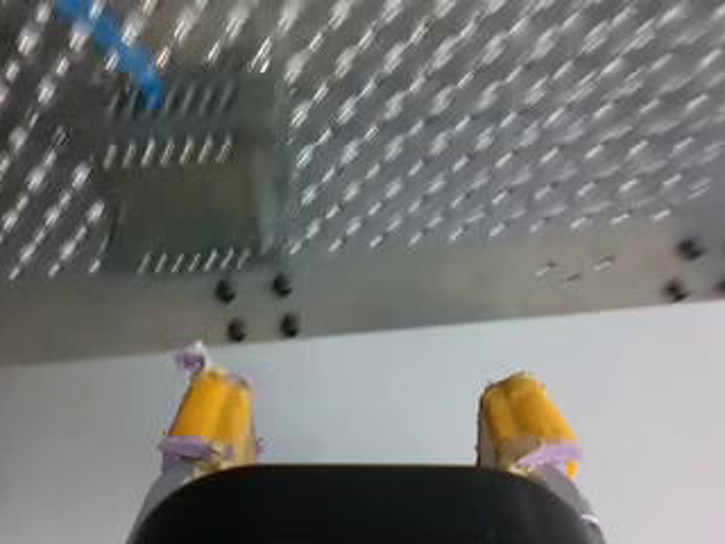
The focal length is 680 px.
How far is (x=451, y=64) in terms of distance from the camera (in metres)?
0.279

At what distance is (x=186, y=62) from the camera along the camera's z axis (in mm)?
272

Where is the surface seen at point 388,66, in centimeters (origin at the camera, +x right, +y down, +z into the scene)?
(1.0, -8.2, 27.8)

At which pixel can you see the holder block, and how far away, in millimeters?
(186, 214), 321 millimeters

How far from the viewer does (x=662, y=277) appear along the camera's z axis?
0.367m

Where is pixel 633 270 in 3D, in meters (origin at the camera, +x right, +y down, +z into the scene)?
(0.143, -0.001, 0.362)

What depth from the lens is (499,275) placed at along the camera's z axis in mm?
358

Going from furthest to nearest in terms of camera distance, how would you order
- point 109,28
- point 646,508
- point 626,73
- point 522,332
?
point 646,508
point 522,332
point 626,73
point 109,28

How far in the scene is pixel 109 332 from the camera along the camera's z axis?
0.369 m

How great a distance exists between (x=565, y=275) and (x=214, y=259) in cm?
18.2

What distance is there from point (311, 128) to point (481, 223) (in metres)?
0.097

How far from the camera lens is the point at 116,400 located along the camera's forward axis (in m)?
0.439

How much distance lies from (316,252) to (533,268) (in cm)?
11.4

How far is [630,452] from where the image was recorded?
48.8 centimetres

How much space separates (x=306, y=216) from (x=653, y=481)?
1.162ft

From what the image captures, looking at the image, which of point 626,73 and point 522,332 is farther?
point 522,332

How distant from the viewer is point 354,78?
0.919 feet

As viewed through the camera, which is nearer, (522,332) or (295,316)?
(295,316)
